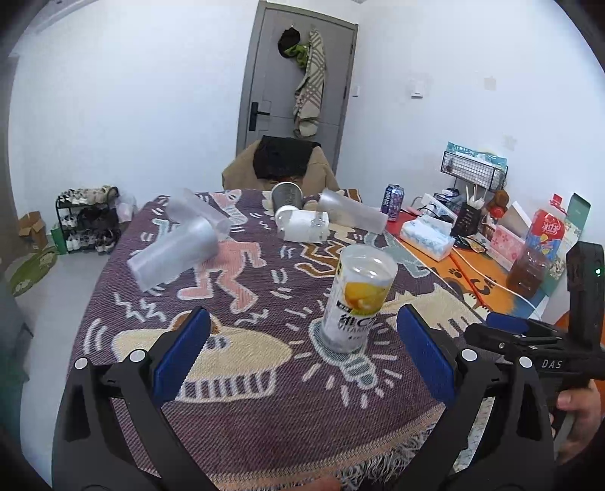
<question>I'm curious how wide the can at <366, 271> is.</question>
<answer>Approximately 58 mm.</answer>
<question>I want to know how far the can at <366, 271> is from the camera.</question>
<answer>Its depth is about 215 mm.</answer>
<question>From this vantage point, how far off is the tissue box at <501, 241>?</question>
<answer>Somewhere near 574 mm.</answer>
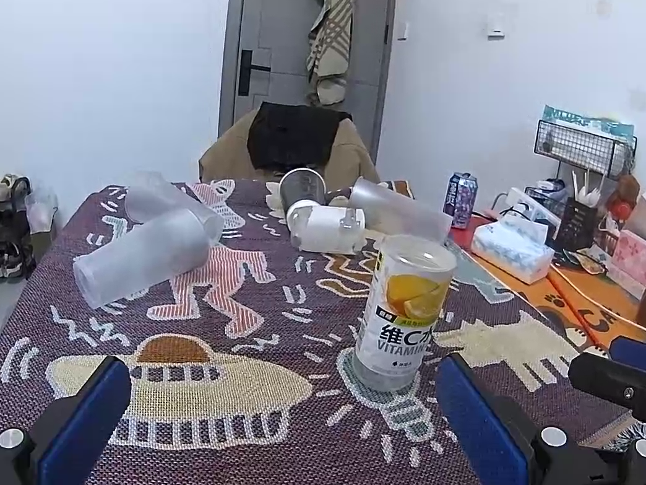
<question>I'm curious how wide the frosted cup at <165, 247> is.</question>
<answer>Approximately 69 mm.</answer>
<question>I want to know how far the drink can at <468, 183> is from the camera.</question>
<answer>Its depth is about 723 mm.</answer>
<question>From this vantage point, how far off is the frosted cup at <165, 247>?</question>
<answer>Somewhere near 429 mm.</answer>
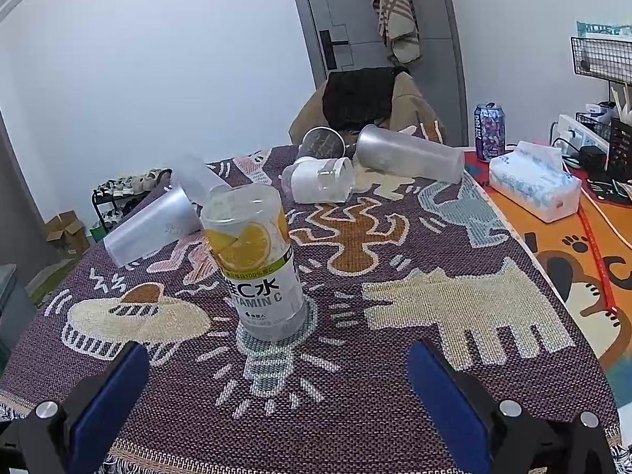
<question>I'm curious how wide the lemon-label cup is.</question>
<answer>Approximately 57 mm.</answer>
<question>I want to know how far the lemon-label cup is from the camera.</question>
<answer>Its depth is about 229 mm.</answer>
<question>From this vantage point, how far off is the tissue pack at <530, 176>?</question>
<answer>Somewhere near 356 mm.</answer>
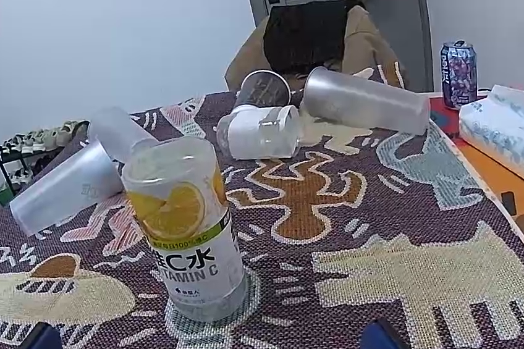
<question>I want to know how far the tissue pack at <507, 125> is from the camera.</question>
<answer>Its depth is about 350 mm.</answer>
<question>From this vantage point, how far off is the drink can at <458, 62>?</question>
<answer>Somewhere near 483 mm.</answer>
